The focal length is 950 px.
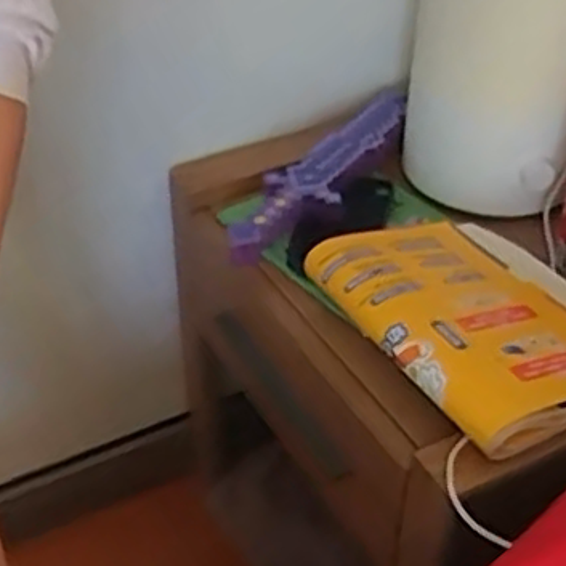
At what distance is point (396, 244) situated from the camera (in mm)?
839

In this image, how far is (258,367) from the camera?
0.896 m

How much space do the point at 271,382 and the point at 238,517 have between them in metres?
0.335

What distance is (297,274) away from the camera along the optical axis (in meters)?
0.865

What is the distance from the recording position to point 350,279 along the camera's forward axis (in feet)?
2.603

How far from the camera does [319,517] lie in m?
1.103

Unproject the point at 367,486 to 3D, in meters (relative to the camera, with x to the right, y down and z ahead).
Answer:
(0.071, 0.172, 0.785)

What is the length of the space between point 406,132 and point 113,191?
1.053 ft

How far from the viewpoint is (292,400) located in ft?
2.811

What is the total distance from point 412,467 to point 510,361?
0.360 feet

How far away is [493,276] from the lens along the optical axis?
82.6 cm

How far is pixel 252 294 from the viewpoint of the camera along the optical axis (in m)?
0.879

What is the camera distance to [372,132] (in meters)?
0.968

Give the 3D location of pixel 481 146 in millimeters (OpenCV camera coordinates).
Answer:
(196, -132, 948)

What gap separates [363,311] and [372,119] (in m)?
0.274

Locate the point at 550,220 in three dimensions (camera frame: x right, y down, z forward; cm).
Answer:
(24.7, -5.6, 88.5)
